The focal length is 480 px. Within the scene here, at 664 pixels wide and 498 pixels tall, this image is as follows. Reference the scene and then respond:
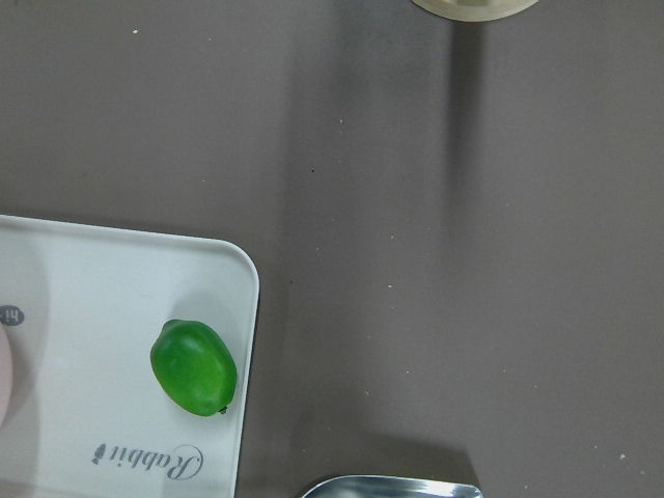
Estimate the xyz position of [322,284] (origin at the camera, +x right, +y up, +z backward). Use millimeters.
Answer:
(-8, -28, -364)

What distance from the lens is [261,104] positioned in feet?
1.224

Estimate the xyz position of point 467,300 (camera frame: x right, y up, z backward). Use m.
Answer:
(0.099, -0.039, -0.354)

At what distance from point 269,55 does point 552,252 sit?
0.261 metres

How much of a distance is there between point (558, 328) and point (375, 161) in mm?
181

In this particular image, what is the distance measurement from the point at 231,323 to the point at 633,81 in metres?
0.347

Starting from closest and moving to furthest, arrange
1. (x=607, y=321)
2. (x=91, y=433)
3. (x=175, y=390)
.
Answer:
(x=175, y=390) < (x=607, y=321) < (x=91, y=433)

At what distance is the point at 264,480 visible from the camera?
36.2 centimetres

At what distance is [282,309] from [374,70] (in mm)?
196

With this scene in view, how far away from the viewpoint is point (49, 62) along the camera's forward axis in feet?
1.280

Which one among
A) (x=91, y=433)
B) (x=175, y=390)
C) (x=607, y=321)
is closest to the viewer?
(x=175, y=390)

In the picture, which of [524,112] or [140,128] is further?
[140,128]

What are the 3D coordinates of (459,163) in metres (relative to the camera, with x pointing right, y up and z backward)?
(0.094, 0.063, -0.358)

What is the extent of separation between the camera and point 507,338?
13.78 inches

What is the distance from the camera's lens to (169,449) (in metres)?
0.367

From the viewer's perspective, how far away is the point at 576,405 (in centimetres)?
34.4

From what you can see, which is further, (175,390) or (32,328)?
(32,328)

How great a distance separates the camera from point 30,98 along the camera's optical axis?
390mm

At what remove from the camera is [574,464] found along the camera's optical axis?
1.123 feet

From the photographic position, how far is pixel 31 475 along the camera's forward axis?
376 millimetres

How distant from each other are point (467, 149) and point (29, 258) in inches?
13.92

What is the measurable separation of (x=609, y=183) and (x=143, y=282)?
14.06 inches

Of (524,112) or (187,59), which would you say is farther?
(187,59)
